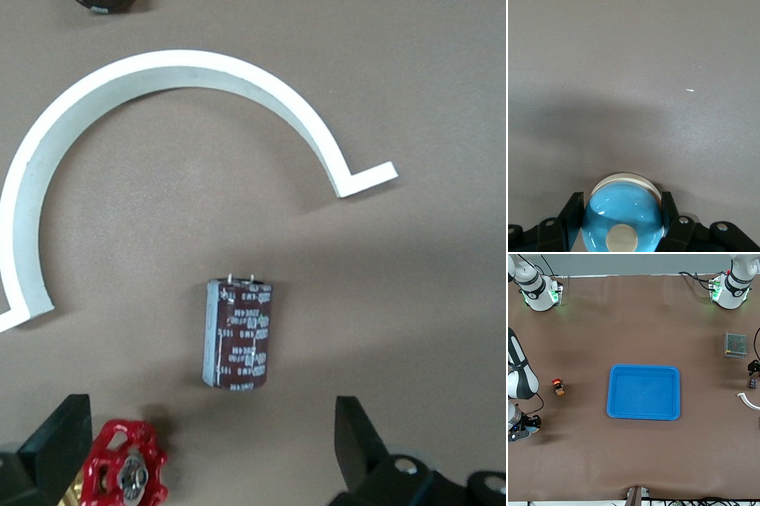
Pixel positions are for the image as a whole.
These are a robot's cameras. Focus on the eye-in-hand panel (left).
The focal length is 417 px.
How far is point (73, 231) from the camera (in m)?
0.207
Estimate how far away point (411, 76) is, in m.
0.195
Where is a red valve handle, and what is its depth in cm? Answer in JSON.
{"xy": [123, 477], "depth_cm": 17.6}
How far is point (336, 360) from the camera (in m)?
0.204
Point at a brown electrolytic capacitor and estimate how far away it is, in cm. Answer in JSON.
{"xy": [239, 331], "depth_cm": 17.7}
